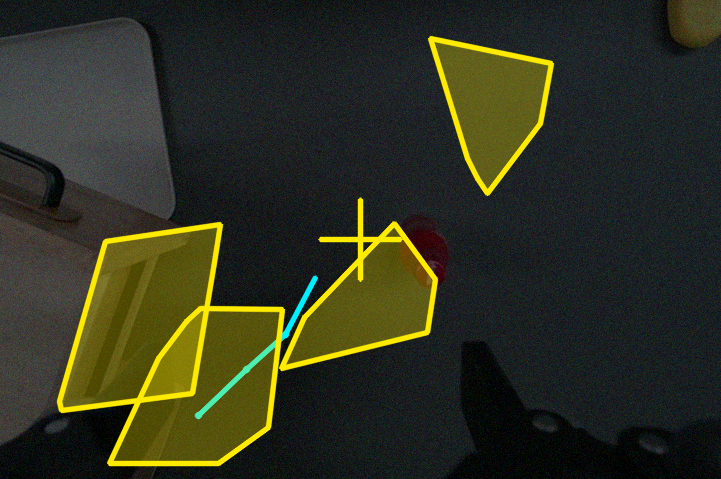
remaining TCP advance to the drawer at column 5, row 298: 27.6 centimetres.
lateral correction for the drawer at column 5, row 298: Left 29.8 centimetres.
